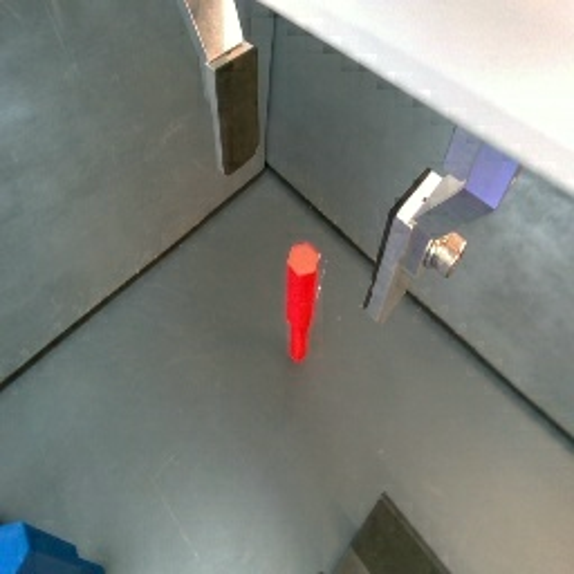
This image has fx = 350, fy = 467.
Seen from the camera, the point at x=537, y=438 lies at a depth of 29.1 cm.
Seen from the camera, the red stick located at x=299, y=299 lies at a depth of 25.5 cm.
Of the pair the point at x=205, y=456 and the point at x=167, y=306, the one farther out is the point at x=167, y=306.
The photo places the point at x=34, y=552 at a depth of 16.7 cm.
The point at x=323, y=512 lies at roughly 26.5 cm from the camera.
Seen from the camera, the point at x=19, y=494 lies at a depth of 26.9 cm.
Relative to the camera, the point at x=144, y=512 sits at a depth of 26.4 cm.
